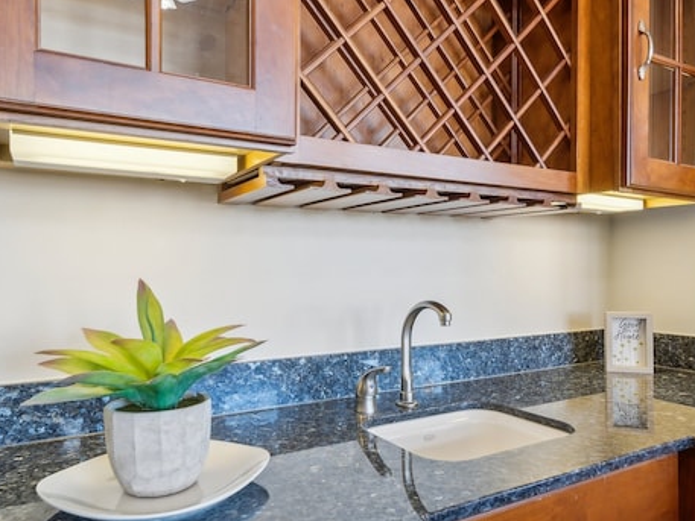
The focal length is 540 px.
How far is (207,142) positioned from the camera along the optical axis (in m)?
0.80

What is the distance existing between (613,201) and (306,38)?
86 centimetres

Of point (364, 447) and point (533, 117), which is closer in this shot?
point (364, 447)

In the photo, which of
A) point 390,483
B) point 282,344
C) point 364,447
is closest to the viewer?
point 390,483

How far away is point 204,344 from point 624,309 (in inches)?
57.6

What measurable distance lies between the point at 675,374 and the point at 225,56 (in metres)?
1.47

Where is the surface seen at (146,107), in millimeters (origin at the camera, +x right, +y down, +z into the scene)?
(-266, -204, 740)

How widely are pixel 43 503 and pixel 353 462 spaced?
1.43 feet

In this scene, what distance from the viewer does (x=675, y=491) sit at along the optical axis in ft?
3.19

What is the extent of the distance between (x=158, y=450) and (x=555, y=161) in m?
1.06

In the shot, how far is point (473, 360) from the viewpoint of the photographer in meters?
1.46

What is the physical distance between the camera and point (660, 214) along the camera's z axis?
1.63 meters

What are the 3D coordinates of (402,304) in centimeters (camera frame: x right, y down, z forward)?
(14, 11, 139)

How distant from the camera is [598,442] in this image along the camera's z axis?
943 millimetres

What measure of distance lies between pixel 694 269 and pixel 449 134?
0.95 m

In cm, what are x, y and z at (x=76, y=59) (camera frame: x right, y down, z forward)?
(-34, -25, 70)

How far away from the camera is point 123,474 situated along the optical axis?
2.30 ft

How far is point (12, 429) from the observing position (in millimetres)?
961

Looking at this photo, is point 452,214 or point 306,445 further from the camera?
point 452,214

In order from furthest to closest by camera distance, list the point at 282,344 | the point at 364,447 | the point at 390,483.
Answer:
the point at 282,344 → the point at 364,447 → the point at 390,483

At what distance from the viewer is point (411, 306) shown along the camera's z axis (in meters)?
1.40

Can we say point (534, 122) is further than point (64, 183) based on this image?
Yes

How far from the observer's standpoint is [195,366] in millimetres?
734
